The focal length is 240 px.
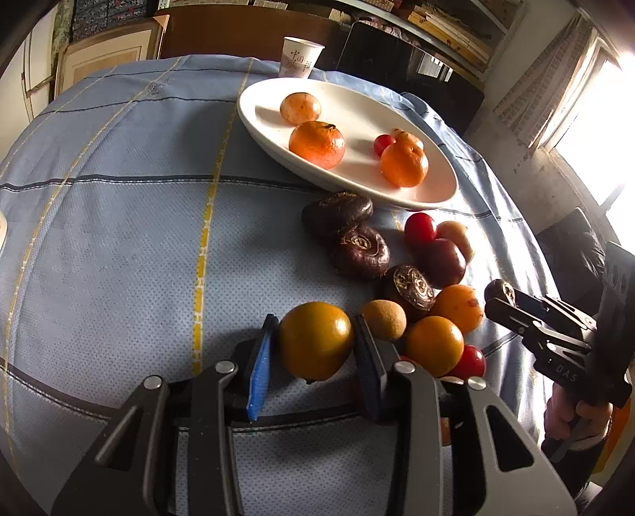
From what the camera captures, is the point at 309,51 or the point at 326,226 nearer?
the point at 326,226

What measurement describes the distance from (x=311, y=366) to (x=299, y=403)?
0.030 meters

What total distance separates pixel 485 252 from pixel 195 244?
30.0 cm

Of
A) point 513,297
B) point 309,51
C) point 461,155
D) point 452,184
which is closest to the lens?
point 513,297

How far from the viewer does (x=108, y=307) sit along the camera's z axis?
100mm

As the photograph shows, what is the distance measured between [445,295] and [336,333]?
9.6cm

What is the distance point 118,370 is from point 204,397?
7.3cm

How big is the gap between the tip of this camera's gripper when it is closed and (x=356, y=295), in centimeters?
4.0

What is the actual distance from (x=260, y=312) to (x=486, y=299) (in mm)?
183

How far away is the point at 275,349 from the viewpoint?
0.381ft

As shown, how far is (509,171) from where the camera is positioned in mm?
1063

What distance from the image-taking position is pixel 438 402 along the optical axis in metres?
0.064

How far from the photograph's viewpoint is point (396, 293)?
143mm

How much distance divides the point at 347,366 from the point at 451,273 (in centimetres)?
10.0

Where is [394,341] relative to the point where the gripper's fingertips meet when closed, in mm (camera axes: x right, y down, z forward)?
(47, 11, 1)

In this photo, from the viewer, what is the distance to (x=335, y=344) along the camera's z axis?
0.100 metres

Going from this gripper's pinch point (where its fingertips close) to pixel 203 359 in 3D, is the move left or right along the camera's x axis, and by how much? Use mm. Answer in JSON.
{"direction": "left", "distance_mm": 56}

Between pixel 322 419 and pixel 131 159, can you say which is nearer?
pixel 322 419

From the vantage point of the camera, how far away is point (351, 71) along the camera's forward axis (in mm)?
911

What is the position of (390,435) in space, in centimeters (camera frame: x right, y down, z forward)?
(4.4, 10.0, 11.0)

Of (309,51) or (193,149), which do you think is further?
(309,51)

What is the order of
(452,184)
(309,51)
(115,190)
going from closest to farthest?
(115,190) → (452,184) → (309,51)

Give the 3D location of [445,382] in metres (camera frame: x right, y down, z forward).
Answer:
(0.050, 0.046, 0.075)

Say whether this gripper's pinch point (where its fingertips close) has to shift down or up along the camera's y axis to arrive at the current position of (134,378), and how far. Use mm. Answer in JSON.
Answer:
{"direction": "down", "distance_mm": 24}

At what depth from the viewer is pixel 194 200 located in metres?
0.154

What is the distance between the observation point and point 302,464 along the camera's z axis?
91 millimetres

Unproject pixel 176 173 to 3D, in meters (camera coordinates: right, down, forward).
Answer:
(-0.108, -0.070, 0.162)
